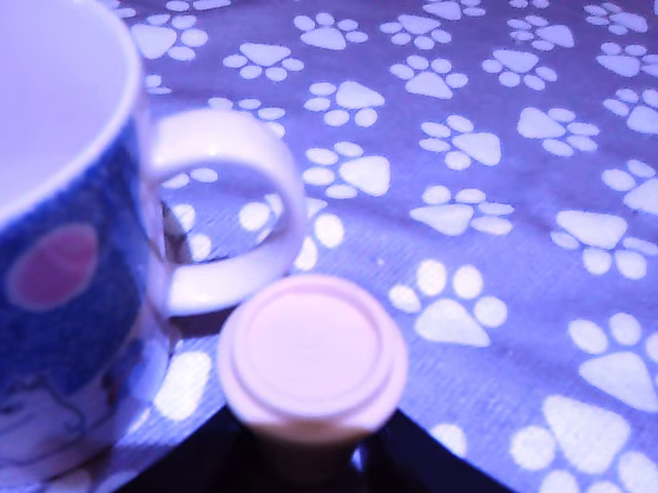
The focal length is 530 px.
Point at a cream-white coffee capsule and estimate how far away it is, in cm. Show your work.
Pixel: (314, 361)
Edge pixels: (217, 360), (407, 360)
Span in pixels = 407 - 217 = 190 px
Physical span ≈ 3.3 cm
Distance from the camera = focal length × physical span / span in pixels = 530 × 3.3 / 190 = 9.2 cm
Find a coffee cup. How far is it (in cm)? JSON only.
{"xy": [8, 294], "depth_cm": 7.3}
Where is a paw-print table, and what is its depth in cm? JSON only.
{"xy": [518, 177], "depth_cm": 19.4}
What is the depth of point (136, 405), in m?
0.126
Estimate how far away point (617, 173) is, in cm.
19.7
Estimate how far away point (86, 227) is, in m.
0.078
